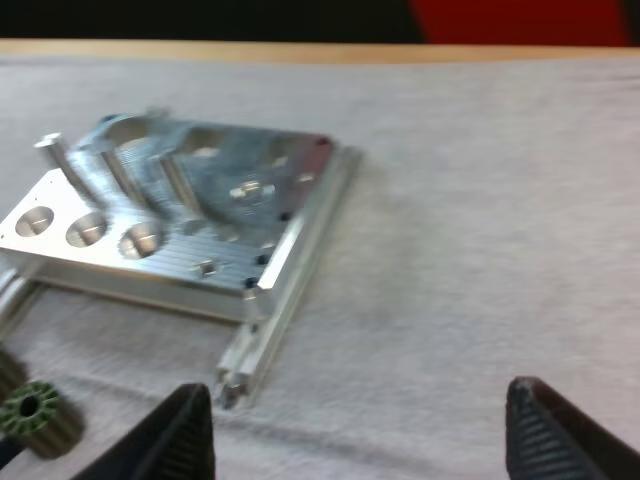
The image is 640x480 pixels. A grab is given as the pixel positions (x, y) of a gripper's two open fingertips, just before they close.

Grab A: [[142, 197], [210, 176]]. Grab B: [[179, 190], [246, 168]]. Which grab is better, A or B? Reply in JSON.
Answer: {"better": "A", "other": "finger_hits_object"}

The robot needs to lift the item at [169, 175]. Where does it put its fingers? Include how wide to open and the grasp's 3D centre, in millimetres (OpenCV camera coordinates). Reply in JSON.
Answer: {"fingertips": [[141, 196], [210, 170]], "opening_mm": 57, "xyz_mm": [-120, -52, 484]}

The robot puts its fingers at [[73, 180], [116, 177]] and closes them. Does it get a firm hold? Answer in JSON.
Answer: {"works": false, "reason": "finger_hits_object"}

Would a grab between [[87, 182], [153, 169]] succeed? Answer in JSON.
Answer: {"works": true}

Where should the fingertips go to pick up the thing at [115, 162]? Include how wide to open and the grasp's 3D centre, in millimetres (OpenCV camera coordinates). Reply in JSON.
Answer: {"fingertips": [[98, 177], [142, 174]], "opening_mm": 38, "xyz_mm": [-170, -60, 501]}

